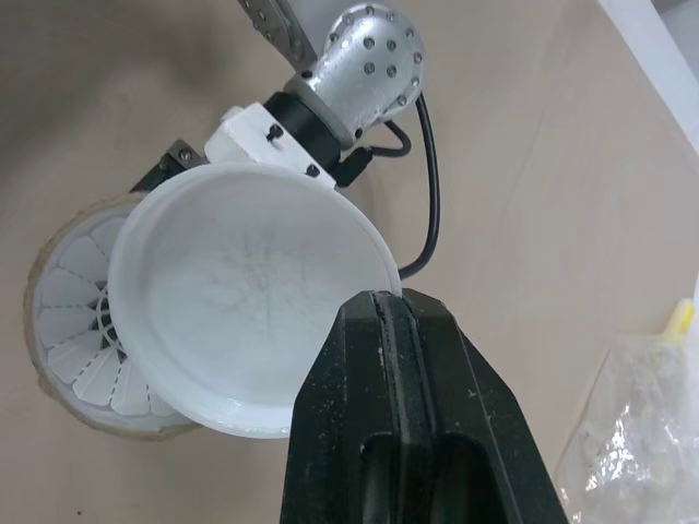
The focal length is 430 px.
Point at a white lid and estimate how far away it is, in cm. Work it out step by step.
Position in the image: (236, 264)
Opposite edges: (156, 390), (320, 183)
Span in the image = √((320 − 156)² + (390 − 183)²) = 264 px
True span ≈ 6.3 cm
Distance from the camera = focal length × true span ÷ span in the image = 430 × 6.3 ÷ 264 = 10.3 cm
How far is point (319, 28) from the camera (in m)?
0.200
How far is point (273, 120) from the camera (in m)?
0.174
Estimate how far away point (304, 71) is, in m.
0.195
